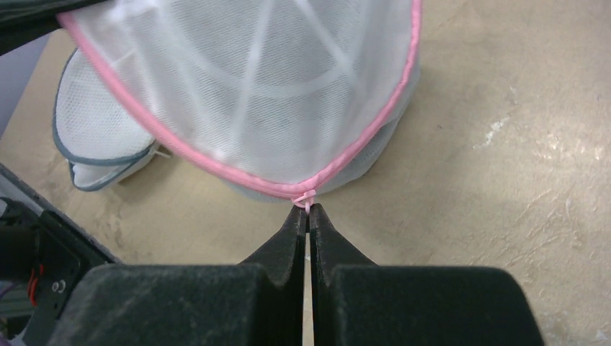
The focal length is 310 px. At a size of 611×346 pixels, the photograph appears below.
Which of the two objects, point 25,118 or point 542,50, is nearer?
point 542,50

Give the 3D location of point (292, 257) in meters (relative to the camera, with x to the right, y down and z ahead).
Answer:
(-0.005, 0.021, 0.083)

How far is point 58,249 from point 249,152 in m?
0.359

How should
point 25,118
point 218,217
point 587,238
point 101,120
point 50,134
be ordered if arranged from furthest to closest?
point 25,118 → point 50,134 → point 101,120 → point 218,217 → point 587,238

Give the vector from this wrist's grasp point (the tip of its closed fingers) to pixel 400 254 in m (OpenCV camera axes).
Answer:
(0.064, 0.038, 0.069)

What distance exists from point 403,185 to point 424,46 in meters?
0.113

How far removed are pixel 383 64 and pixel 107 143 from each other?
0.991 feet

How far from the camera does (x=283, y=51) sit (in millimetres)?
128

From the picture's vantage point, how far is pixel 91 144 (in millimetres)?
323

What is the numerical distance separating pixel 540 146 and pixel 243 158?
0.188 meters

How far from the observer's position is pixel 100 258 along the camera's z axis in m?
0.338

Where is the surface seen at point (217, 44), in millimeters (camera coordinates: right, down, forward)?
(-37, -53, 122)

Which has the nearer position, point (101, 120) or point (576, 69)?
point (576, 69)

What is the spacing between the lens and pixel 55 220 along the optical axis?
38.6 cm

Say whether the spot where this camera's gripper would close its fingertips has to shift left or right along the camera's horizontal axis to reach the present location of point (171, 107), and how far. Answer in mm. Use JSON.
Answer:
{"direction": "left", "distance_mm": 54}

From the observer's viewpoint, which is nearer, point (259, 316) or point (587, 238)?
point (259, 316)

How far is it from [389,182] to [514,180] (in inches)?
3.16

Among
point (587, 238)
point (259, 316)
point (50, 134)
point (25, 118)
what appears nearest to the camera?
point (259, 316)

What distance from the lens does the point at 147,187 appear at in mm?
338

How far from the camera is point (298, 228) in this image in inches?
4.29

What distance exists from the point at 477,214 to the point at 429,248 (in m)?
0.038

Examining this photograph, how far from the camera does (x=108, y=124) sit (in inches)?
13.21

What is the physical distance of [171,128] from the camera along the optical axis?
0.125 m

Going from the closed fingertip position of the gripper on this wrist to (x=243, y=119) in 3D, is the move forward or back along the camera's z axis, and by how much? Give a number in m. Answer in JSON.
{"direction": "back", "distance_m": 0.021}

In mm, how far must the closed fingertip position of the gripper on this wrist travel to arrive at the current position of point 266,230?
126

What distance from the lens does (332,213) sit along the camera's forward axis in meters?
0.246

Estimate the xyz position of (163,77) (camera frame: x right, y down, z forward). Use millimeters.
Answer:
(-57, -39, 121)
